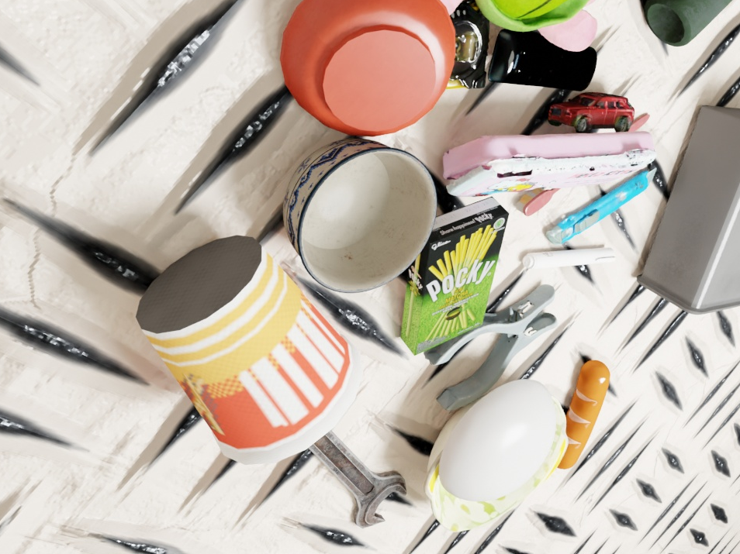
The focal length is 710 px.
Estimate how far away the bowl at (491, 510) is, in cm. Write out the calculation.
Opposite edges: (425, 491), (567, 441)
Real span across the line of sight ≈ 17.1 cm
Span in pixels = √((567 − 425)² + (491 − 441)²) = 151 px
Distance from the camera = focal length × real span ÷ span in pixels = 710 × 17.1 ÷ 151 = 80.4 cm
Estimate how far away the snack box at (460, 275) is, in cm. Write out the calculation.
Opposite edges: (467, 205), (433, 348)
Real span across the line of sight ≈ 13.2 cm
Span in pixels = √((467 − 433)² + (348 − 205)²) = 147 px
Distance from the camera = focal length × real span ÷ span in pixels = 710 × 13.2 ÷ 147 = 63.8 cm
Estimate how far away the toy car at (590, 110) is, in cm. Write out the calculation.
Opposite edges: (548, 112), (634, 112)
Real span across the line of sight ≈ 7.9 cm
Span in pixels = 634 − 548 = 86 px
Distance from the camera = focal length × real span ÷ span in pixels = 710 × 7.9 ÷ 86 = 65.2 cm
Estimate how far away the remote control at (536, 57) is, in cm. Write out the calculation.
Opposite edges: (492, 54), (596, 65)
Real span across the line of sight ≈ 8.7 cm
Span in pixels = √((596 − 492)² + (65 − 54)²) = 105 px
Distance from the camera = focal length × real span ÷ span in pixels = 710 × 8.7 ÷ 105 = 58.8 cm
